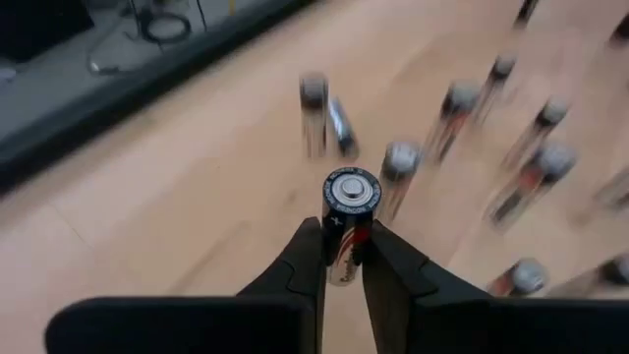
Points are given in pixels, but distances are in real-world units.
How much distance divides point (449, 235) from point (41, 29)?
2.25 m

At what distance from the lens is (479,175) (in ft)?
0.59

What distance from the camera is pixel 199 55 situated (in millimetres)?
228

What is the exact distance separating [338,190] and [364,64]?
18.4 cm

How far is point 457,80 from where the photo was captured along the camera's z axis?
23.2cm

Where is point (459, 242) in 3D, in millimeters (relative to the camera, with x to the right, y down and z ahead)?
(70, 31, 156)

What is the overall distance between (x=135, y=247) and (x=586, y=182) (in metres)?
0.24

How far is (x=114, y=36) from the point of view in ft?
5.61

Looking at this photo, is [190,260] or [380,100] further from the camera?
[380,100]

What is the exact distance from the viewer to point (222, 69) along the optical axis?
238mm

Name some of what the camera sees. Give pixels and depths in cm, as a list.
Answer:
- silvery cap (352, 187): 8.3 cm

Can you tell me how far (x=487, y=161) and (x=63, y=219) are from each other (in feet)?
0.77

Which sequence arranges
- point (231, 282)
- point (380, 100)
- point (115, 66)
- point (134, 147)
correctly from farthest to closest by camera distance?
point (115, 66), point (380, 100), point (134, 147), point (231, 282)

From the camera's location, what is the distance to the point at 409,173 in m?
0.13

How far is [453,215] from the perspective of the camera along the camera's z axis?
0.17 meters

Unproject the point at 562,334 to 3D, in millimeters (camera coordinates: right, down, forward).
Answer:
(28, 18, 36)

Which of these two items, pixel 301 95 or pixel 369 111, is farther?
pixel 369 111

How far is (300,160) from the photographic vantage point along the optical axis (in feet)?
0.61
